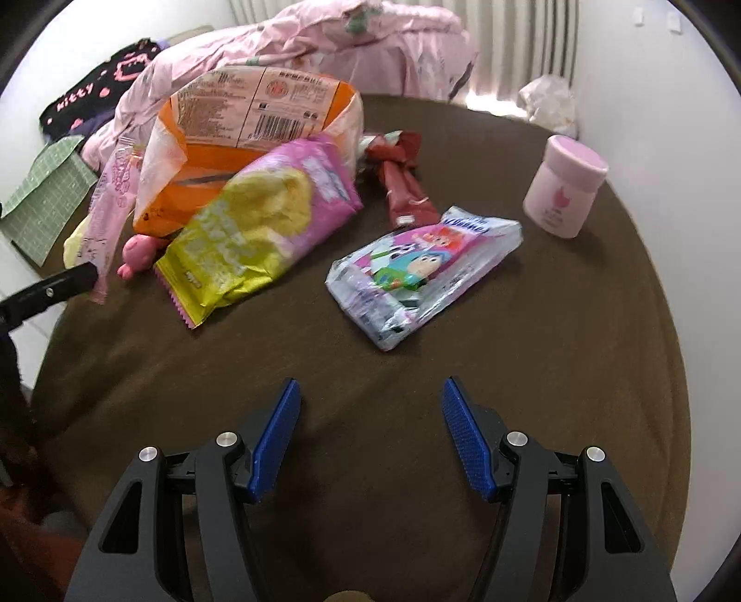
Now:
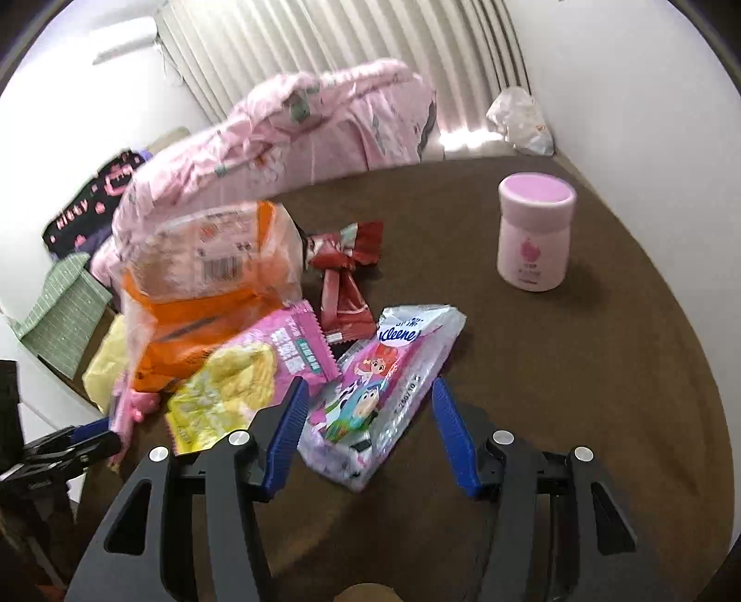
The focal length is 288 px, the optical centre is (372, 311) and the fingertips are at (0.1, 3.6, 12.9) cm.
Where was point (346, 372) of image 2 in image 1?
[402, 235]
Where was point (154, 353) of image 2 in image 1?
[169, 196]
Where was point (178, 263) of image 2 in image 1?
[231, 108]
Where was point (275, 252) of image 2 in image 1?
[342, 132]
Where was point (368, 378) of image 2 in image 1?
[428, 246]
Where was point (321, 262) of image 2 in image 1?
[381, 153]
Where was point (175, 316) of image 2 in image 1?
[207, 161]
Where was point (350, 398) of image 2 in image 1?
[404, 254]
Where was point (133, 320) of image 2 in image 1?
[156, 154]
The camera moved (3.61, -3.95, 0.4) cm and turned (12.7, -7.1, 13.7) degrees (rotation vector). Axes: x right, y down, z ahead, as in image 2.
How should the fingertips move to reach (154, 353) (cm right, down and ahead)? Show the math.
Same point in image 1: (169, 196)
Lens distortion: too large to triangulate
Estimated depth ≈ 16.3 cm
Right of the camera ≈ -15.8 cm
Down from the camera ≈ 3.0 cm
Offset = (right, down, depth) - fingertips = (-15.8, 3.0, 16.3) - (0.1, 3.6, 12.9) = (-15.9, -0.6, 3.4) cm
If I closed now, would that point be between the fingertips? no
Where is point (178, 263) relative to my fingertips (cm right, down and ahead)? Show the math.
Same point in image 1: (231, 108)
Lens distortion: too large to triangulate
Estimated depth ≈ 17.7 cm
Right of the camera ≈ -14.5 cm
Down from the camera ≈ -3.6 cm
Offset = (right, down, depth) - fingertips = (-14.5, -3.6, 17.7) - (0.1, 3.6, 12.9) = (-14.6, -7.2, 4.8) cm
If I closed now, would that point be between the fingertips? no
